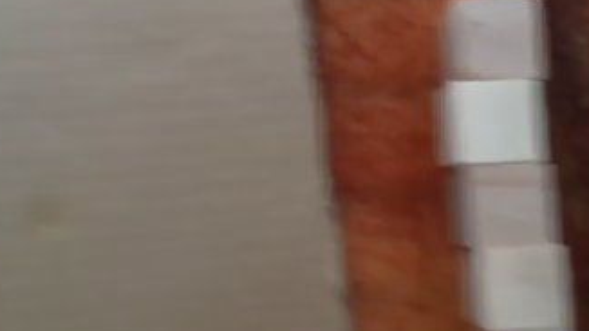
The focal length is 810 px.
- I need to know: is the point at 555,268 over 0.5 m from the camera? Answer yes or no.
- No
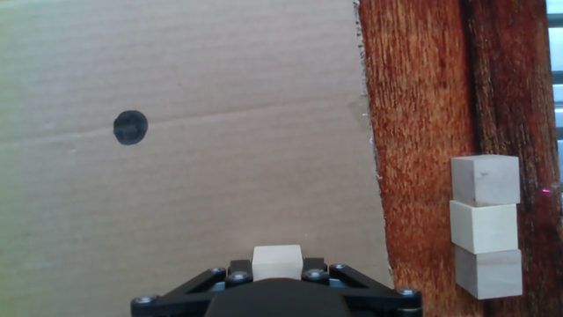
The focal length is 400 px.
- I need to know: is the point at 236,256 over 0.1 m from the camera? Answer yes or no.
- Yes
